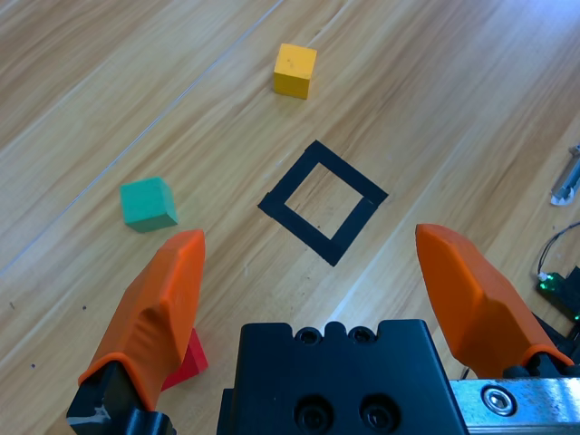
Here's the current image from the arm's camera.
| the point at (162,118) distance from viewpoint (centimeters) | 40.4 |
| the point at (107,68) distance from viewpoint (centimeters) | 41.8 |
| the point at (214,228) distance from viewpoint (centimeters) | 37.4 |
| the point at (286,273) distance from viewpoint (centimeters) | 36.5 |
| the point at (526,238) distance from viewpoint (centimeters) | 38.4 |
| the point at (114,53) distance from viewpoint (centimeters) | 42.4 |
